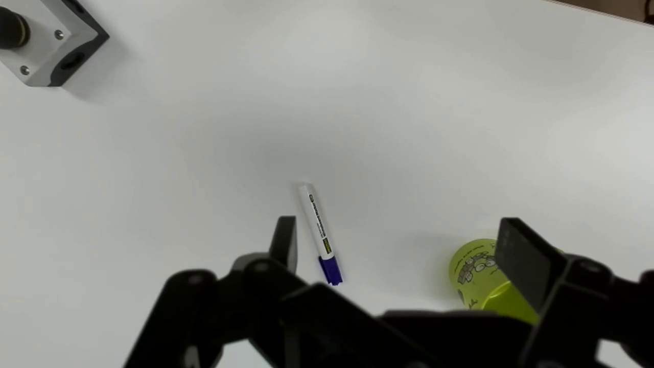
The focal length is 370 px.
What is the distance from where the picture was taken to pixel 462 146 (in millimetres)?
426

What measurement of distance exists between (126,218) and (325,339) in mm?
433

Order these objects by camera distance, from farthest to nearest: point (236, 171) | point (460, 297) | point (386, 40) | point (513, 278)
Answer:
point (460, 297), point (236, 171), point (386, 40), point (513, 278)

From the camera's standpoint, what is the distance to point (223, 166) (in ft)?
1.408

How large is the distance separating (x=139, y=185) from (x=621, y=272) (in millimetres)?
597

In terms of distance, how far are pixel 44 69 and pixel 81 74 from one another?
0.158ft

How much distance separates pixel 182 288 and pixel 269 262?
0.085ft

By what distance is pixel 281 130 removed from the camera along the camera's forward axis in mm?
419

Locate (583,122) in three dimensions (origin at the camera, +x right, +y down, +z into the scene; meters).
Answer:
(0.284, -0.071, 0.420)

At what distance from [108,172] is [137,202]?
4.6cm

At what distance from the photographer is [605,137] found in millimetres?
425

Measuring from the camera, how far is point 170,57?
0.396 metres

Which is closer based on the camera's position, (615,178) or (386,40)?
(386,40)

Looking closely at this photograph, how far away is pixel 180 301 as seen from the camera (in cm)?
9.8

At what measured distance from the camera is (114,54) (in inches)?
15.51

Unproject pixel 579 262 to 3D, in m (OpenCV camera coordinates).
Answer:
(0.081, 0.025, 0.121)

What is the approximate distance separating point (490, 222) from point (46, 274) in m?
0.548

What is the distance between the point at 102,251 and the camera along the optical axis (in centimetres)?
45.6

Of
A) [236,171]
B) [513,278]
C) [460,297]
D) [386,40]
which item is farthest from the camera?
[460,297]

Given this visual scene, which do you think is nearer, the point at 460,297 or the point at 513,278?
the point at 513,278

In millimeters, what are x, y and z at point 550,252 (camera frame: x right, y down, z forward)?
(76, 23, 129)

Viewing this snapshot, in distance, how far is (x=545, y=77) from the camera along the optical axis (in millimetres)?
406

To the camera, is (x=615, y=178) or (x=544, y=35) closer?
(x=544, y=35)
